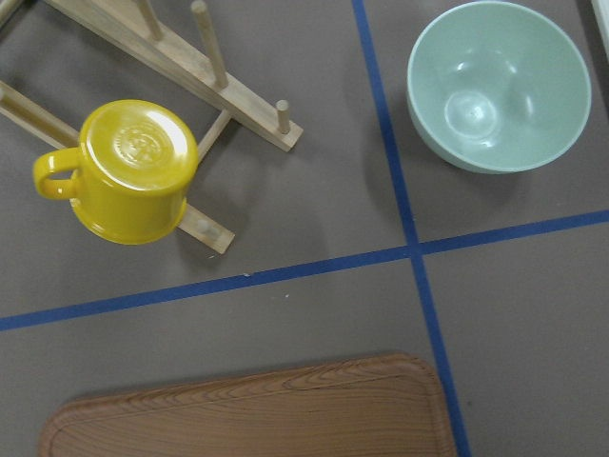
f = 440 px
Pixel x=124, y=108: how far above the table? About 10.8 cm
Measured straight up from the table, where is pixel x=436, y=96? About 1.8 cm
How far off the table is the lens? About 35.4 cm
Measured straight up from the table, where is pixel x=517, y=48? About 3.7 cm
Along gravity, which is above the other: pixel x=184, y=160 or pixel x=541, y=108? Pixel x=184, y=160
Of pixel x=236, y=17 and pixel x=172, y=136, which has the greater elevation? Pixel x=172, y=136
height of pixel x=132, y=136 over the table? About 10.7 cm
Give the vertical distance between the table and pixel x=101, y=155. About 11.5 cm
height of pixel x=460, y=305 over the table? About 0.0 cm
